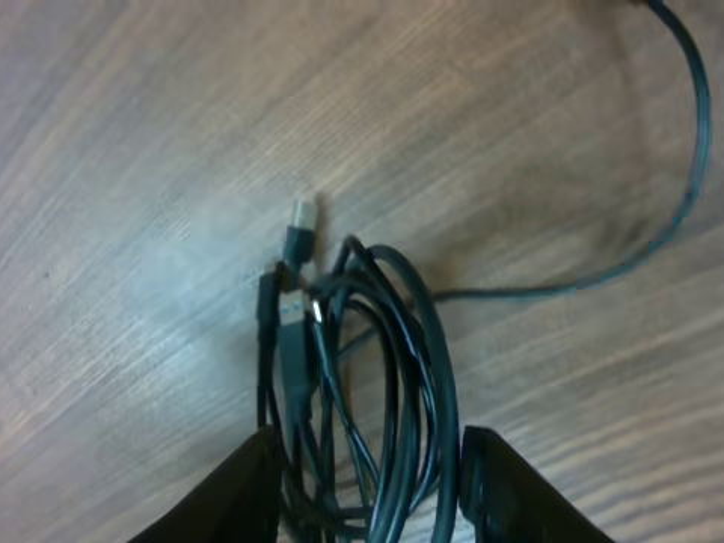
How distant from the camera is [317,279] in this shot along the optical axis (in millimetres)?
237

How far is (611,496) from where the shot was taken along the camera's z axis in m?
0.20

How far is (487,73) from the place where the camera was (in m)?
0.19

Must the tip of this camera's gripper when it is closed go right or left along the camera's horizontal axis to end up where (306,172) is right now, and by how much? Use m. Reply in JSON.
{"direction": "left", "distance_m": 0.029}

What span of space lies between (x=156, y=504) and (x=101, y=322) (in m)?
0.12

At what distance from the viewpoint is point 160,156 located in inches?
10.52

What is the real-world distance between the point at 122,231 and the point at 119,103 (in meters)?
0.07

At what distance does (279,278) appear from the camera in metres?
0.24

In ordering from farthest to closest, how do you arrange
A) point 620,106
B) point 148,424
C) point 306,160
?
point 148,424
point 306,160
point 620,106

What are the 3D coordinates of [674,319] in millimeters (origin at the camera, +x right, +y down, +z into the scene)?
(117, 18, 177)

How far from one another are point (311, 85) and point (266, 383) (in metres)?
0.15

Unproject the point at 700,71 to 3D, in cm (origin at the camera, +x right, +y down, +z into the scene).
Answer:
(11.7, -6.9, 16.4)

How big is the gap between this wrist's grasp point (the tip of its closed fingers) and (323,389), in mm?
142

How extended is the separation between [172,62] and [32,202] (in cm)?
14.2

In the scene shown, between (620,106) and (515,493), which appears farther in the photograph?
(620,106)

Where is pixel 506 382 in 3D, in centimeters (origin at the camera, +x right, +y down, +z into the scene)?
(6.1, 4.7, 20.6)

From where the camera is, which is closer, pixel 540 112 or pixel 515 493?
pixel 515 493

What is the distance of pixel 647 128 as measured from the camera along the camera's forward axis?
17.2 cm

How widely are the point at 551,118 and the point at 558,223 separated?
4.1cm

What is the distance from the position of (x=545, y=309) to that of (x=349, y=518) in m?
0.14

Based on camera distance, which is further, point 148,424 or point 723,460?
point 148,424

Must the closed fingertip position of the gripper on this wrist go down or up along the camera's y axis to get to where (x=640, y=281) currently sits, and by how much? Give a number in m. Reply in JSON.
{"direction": "up", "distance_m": 0.031}

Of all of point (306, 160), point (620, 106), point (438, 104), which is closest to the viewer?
point (620, 106)

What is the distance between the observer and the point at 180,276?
273 millimetres

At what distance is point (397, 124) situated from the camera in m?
0.21

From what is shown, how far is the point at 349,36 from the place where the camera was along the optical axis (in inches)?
8.44

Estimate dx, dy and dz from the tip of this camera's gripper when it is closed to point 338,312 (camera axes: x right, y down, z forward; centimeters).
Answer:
(-1.3, -1.6, 12.9)
